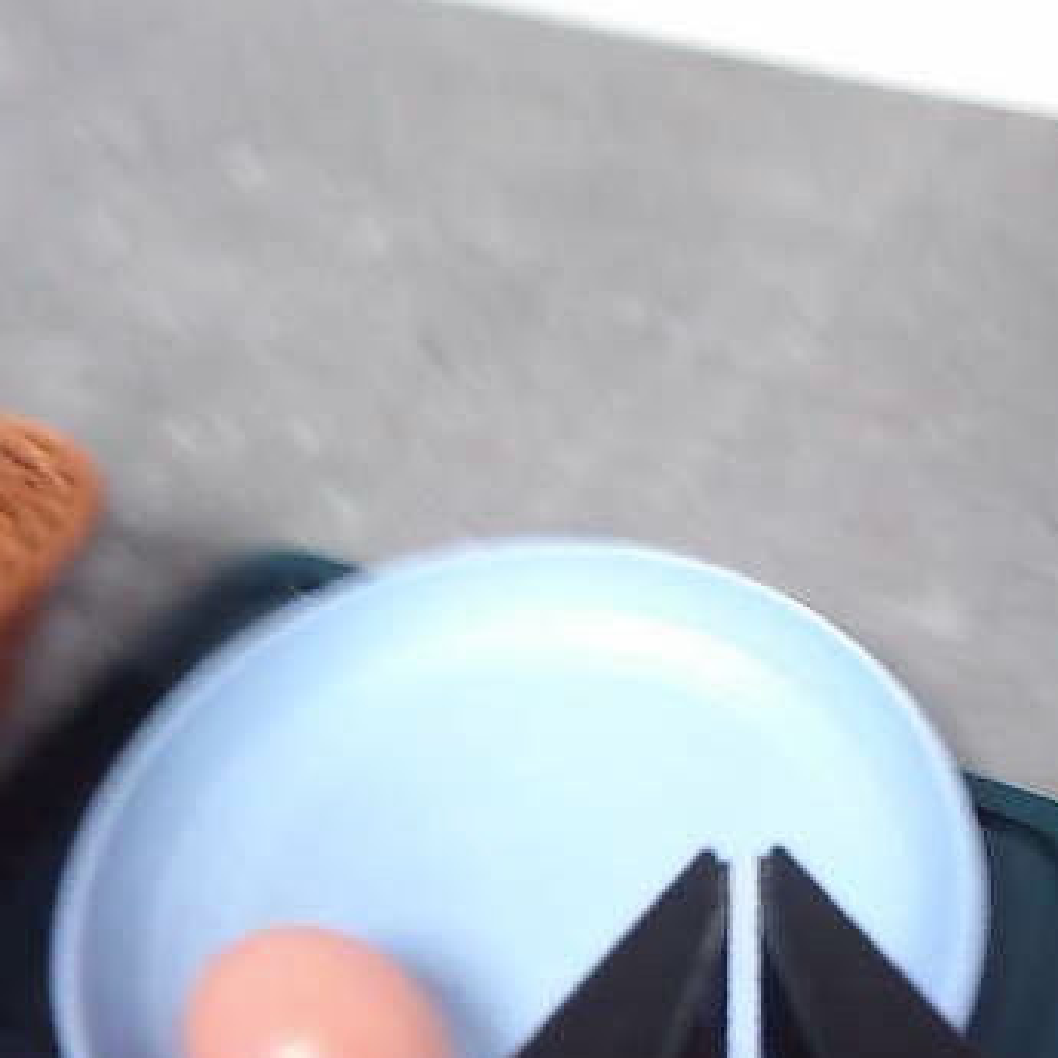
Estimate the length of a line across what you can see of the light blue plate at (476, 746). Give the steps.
Physical size ≈ 20.0 cm
Edges: (55, 1003), (918, 711)
Apparent size = √((918 - 55)² + (1003 - 711)²) = 911 px
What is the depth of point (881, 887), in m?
0.33
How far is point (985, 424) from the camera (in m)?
0.49
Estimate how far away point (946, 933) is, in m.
0.30
